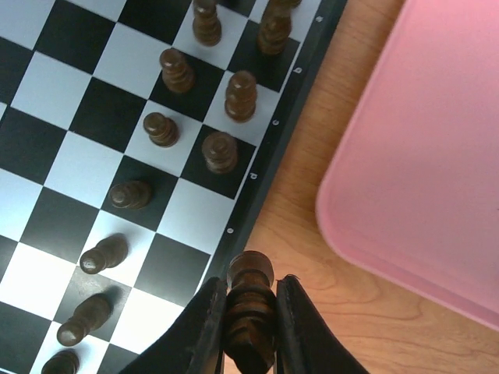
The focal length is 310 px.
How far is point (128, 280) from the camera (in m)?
0.16
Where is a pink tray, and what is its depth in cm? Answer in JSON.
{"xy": [408, 199], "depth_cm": 18.7}
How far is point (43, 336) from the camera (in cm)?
15.8
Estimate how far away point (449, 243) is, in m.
0.19
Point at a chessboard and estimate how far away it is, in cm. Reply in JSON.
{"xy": [82, 83], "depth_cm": 16.0}
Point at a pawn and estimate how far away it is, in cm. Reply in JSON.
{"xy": [242, 87], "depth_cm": 12.5}
